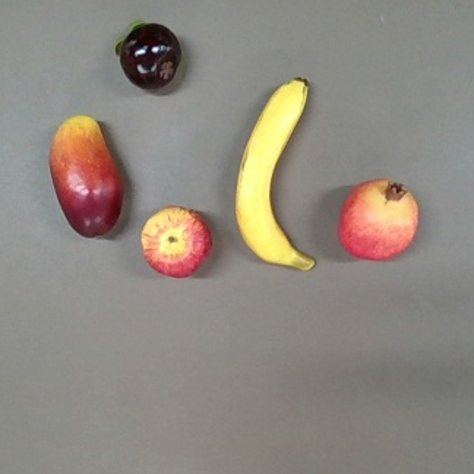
If rows were numbered upward starting from the bottom edge, which of the apple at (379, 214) or the dark round fruit at (149, 51) would be in a lower-numbered row? the apple
If a robot that mixes up left and right were told to grab the one on the right in this view, which of the dark round fruit at (149, 51) or the apple would it grab? the dark round fruit
Is the apple the wrong answer to 'which is more to the right in this image, the apple or the banana?' no
If you cropped inward from the left edge of this photo, which would be cut off first, the dark round fruit at (149, 51) or the banana? the dark round fruit
